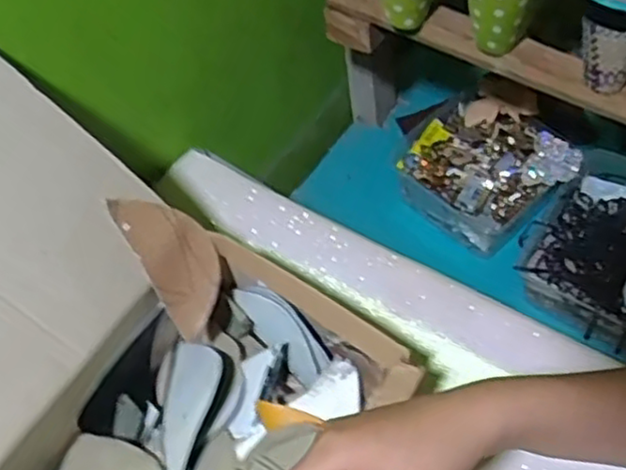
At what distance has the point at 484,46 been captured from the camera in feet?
1.94

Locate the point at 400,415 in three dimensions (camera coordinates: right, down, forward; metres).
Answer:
(0.042, 0.086, 0.335)

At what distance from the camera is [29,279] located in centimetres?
49.3

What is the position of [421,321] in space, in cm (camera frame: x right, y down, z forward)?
(9.2, 7.3, 59.2)

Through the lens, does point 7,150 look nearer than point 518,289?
Yes

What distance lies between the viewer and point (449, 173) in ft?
2.50

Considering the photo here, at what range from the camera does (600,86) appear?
0.55 metres

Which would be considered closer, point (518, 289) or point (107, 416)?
point (107, 416)

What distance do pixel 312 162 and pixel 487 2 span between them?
1.297 ft

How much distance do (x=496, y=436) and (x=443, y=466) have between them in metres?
0.03

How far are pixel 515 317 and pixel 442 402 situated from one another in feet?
0.86

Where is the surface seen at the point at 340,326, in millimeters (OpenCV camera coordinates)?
(20, 64, 497)

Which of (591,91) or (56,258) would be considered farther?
(591,91)

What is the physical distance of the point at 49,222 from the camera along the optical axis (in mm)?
501

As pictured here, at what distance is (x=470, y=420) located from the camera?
329 millimetres

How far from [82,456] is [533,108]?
0.56 m

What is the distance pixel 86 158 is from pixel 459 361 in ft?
1.03

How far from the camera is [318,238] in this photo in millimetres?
633

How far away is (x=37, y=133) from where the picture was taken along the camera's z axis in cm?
50.2

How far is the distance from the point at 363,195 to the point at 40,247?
41.6 cm

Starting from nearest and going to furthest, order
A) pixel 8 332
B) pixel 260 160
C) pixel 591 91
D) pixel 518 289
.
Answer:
pixel 8 332 < pixel 591 91 < pixel 518 289 < pixel 260 160

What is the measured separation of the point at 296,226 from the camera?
0.64 metres

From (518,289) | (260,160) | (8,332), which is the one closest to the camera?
(8,332)
